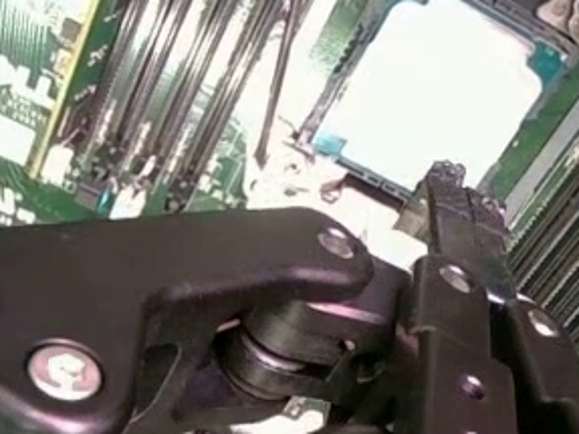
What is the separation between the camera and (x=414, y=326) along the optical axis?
10.1 cm

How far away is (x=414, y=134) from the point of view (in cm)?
20.6

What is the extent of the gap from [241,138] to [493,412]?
0.473ft

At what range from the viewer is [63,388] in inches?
2.75

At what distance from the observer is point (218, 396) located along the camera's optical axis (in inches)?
4.22

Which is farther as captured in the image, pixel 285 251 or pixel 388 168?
pixel 388 168

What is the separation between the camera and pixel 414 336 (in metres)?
0.10

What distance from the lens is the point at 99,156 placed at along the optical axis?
8.51 inches

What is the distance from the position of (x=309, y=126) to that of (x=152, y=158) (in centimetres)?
4.3

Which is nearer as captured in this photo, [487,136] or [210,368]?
[210,368]

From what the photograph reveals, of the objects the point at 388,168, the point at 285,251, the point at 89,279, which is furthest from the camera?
the point at 388,168

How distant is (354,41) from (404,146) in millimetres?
29

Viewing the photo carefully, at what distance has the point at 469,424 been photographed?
0.270 feet

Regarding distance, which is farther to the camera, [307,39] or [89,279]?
[307,39]

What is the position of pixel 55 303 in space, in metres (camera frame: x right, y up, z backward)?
(-0.022, -0.008, -0.079)

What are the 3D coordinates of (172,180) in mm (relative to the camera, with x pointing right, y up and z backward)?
(-31, 9, -223)

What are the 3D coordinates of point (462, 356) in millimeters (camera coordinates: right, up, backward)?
(21, -17, -96)

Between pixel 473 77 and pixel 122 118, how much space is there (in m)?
0.09

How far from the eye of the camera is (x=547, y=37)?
0.638 ft

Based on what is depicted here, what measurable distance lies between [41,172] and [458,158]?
0.10 m

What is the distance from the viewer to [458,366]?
0.09 metres

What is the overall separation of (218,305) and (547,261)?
152mm

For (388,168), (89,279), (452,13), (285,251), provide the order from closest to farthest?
(89,279)
(285,251)
(452,13)
(388,168)
